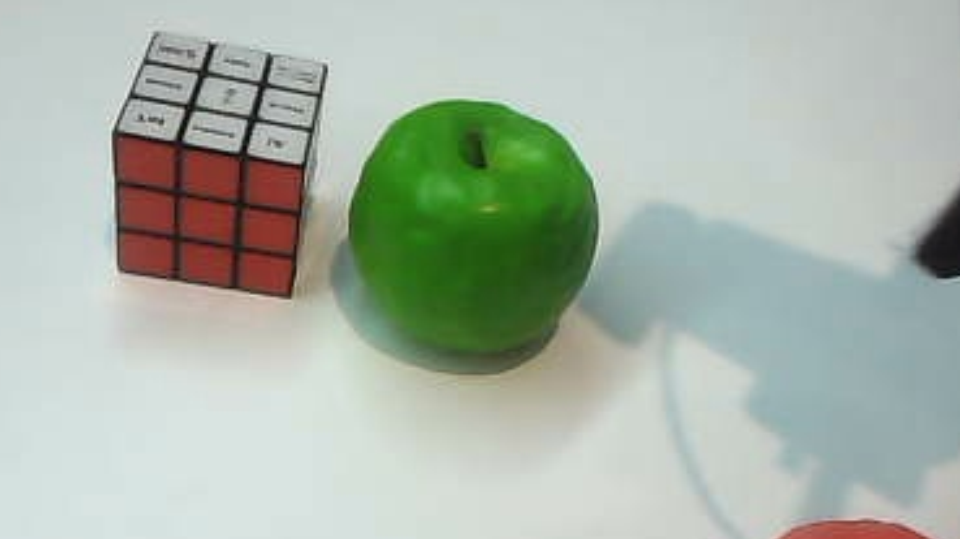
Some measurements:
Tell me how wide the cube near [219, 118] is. Something like 5.8 cm.
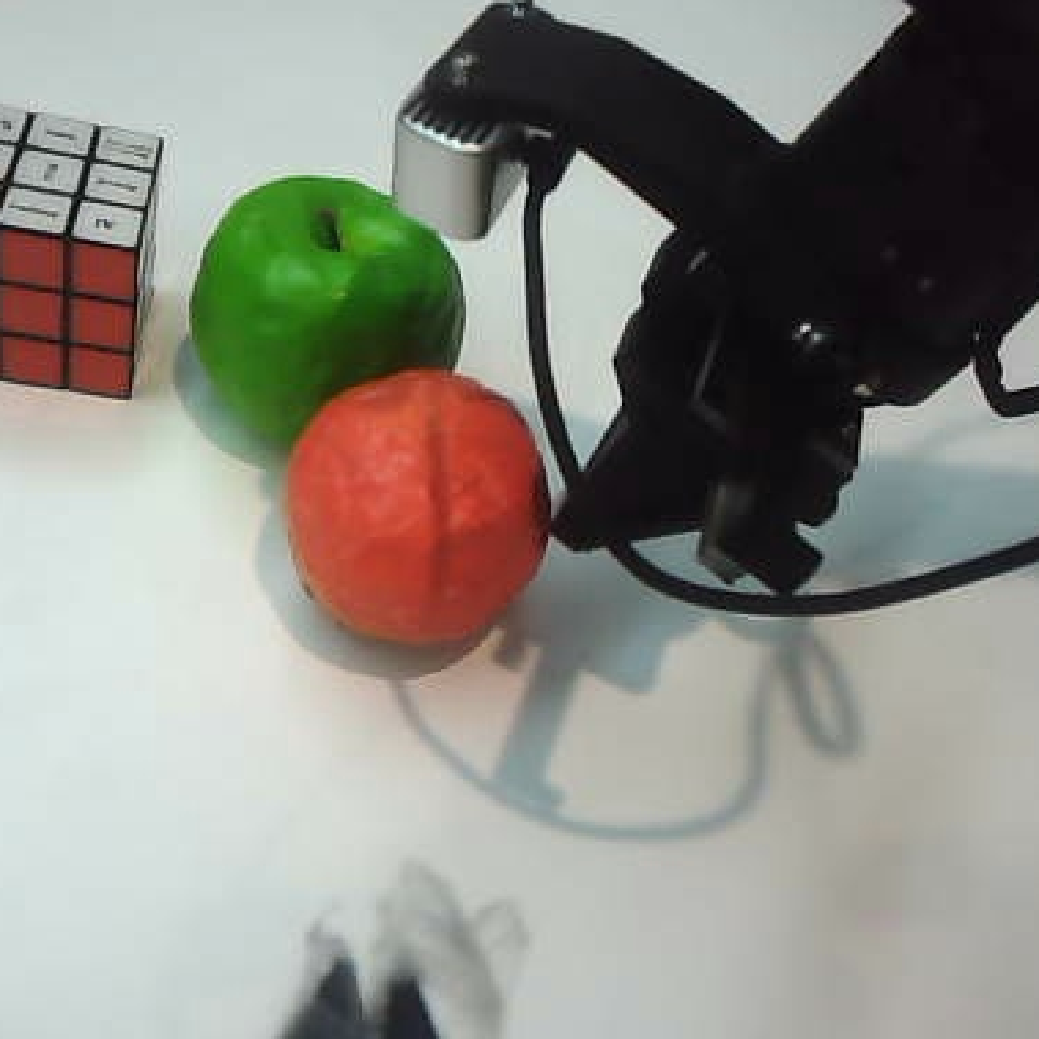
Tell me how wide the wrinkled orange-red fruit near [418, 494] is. Something like 6.5 cm.
